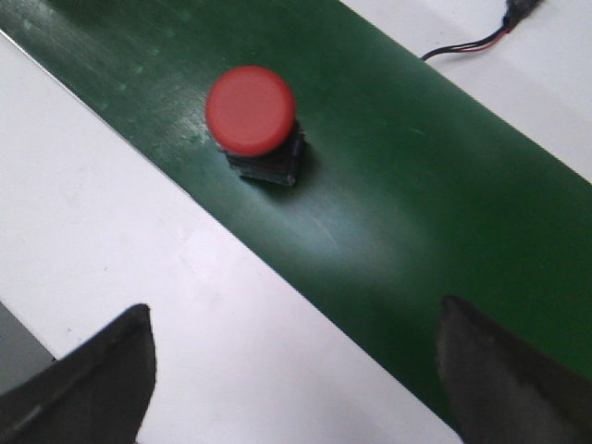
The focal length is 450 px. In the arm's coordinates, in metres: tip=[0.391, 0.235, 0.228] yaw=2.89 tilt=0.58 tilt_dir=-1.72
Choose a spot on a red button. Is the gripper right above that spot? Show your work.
Red button: at (250, 105)
Going straight down, the gripper lands at: (323, 320)
Gap right in the image ≈ -0.025 m
Gap up in the image ≈ 0.094 m
Image right, in the arm's axes = (cos(yaw), sin(yaw)) = (cos(2.89), sin(2.89)) = (-0.969, 0.249)
Image up, in the arm's axes = (-sin(yaw), cos(yaw)) = (-0.249, -0.969)
Move = gap right × image right + gap up × image up = -0.025 × (-0.969, 0.249) + 0.094 × (-0.249, -0.969) = (0.001, -0.097) m
Target = tip + move = (0.391, 0.235) + (0.001, -0.097) = (0.392, 0.138) m
Distance to move = √(0.001² + (-0.097)²) = 0.097 m
Lined up (within 0.02 m)? 0.097 ≥ 0.02, so no
